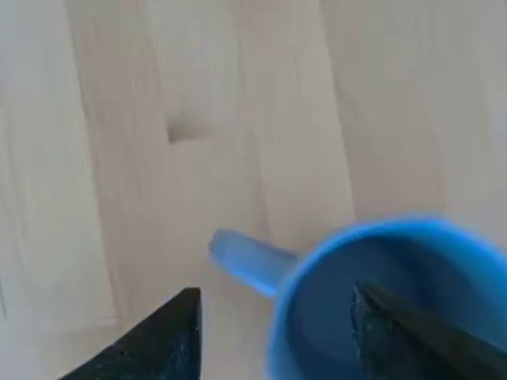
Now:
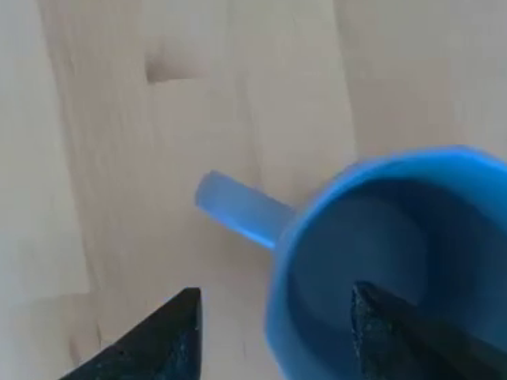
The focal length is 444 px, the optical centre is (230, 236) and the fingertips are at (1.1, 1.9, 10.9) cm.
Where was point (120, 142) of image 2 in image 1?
[144, 193]
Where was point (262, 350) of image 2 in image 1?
out of view
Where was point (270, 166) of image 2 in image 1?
[275, 217]
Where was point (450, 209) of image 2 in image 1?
[431, 263]
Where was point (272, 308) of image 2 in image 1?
[274, 344]
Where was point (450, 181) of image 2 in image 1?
[424, 244]
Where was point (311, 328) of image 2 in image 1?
[310, 362]
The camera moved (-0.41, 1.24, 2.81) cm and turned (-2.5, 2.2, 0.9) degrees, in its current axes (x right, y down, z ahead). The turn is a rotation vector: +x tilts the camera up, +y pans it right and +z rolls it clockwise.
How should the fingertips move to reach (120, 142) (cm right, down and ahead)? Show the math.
Same point in image 1: (144, 193)
Lens distortion: small
Without the rotation = (144, 193) rotated by (2.5, -2.2, -0.9) degrees = (125, 174)
Parallax in y = 174 - 142 = 32 px
Pixels from centre = 174 - 236 = -62 px
Depth = (focal length * move down - pixels from centre * move ahead) / parallax = (444 * 1.24 - (-62) * 2.81) / 32 = (550.56 - (-174.22)) / 32 = 724.78 / 32 = 22.6 cm
Right of the camera = (x - centre x) * depth / focal length = (120 - 230) * 22.6 / 444 = -5.6 cm
Down from the camera = (y - centre y) * depth / focal length = (142 - 236) * 22.6 / 444 = -4.8 cm
From the fingertips = (right, down, depth) - fingertips = (-5.6, -4.8, 22.6) - (1.1, 1.9, 10.9) = (-6.7, -6.7, 11.7) cm
Between the fingers? no
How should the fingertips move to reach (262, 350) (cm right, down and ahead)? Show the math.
Same point in image 1: out of view, so can't triangulate
Depth: about 22.1 cm
Right of the camera = (x - centre x) * depth / focal length = (262 - 230) * 22.1 / 444 = 1.6 cm
Down from the camera = (y - centre y) * depth / focal length = (350 - 236) * 22.1 / 444 = 5.7 cm
From the fingertips = (right, down, depth) - fingertips = (1.6, 5.7, 22.1) - (1.1, 1.9, 10.9) = (0.5, 3.8, 11.2) cm
Between the fingers? no
